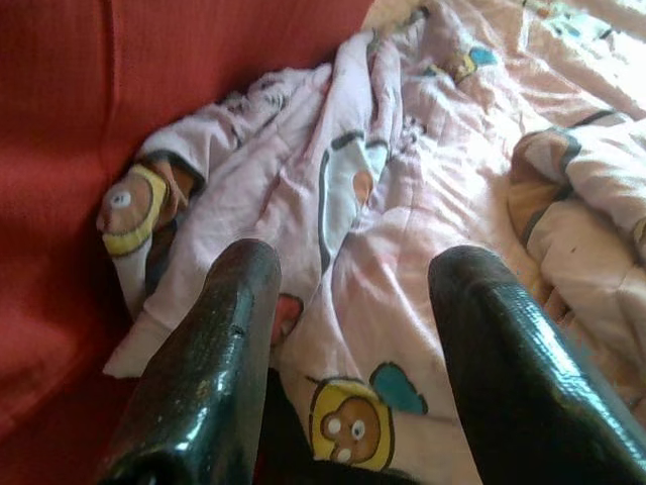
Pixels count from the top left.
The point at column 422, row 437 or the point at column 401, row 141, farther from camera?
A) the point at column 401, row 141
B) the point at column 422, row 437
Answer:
A) the point at column 401, row 141
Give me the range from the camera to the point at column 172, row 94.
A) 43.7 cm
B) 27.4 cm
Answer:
B) 27.4 cm
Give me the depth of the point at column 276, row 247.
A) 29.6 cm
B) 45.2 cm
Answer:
A) 29.6 cm
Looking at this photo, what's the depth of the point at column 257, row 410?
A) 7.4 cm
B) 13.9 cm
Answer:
A) 7.4 cm
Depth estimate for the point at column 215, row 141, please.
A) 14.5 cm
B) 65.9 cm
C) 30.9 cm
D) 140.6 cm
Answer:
C) 30.9 cm
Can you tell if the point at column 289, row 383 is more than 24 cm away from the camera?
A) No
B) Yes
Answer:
B) Yes
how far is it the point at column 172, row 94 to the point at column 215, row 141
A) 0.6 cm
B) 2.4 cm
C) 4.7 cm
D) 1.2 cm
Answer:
C) 4.7 cm
